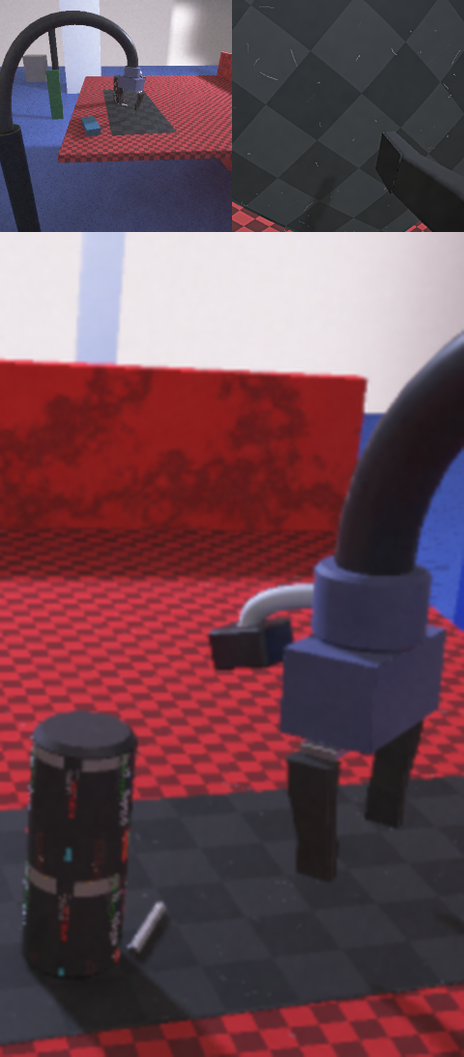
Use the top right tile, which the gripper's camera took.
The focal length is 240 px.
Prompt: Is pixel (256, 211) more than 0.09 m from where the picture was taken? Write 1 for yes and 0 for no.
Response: 1

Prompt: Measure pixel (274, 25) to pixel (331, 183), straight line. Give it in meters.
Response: around 0.120 m

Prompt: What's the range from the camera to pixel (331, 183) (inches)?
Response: around 7.1 in

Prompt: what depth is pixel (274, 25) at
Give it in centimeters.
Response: around 11.9 cm

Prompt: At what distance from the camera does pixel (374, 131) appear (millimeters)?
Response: around 166 mm

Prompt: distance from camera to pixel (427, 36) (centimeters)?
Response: around 14.5 cm

